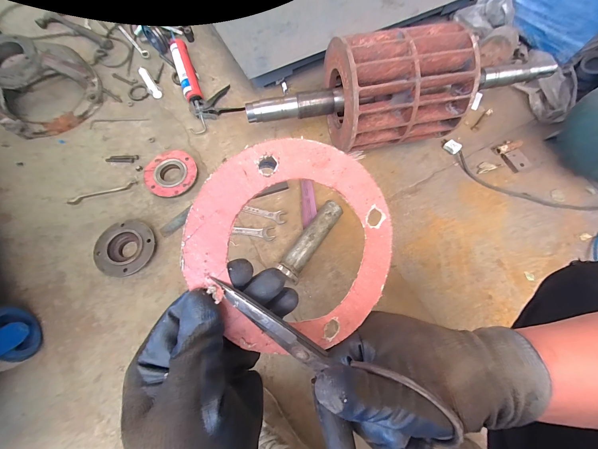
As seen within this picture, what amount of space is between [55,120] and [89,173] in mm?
233

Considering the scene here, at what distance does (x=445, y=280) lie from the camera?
0.697 m

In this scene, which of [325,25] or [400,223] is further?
[325,25]

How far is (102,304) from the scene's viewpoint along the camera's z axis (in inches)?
26.18

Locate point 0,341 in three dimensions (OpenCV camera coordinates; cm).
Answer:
(-63.0, 24.6, 53.6)

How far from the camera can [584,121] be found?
68.7cm

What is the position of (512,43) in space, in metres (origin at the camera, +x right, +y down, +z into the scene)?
(0.723, -0.612, 0.861)

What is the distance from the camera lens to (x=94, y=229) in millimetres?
729

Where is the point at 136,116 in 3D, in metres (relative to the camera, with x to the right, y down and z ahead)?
(-0.567, -0.378, 0.890)

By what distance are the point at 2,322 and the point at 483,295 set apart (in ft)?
3.854

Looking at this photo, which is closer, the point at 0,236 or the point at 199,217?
the point at 199,217

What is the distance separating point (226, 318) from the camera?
0.176m

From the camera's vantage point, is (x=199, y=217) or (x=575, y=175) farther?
(x=575, y=175)

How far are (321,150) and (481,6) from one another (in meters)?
1.285

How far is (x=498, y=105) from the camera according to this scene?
90.3cm

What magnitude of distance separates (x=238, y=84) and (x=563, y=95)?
3.735 feet

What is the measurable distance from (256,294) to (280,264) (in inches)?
18.28

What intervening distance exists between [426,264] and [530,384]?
0.588 meters

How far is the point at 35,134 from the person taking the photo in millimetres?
838

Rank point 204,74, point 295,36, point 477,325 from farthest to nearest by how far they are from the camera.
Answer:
1. point 204,74
2. point 295,36
3. point 477,325

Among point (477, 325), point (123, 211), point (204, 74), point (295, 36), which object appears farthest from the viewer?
point (204, 74)

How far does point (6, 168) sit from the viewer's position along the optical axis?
0.818 meters

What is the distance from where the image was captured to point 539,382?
0.163m
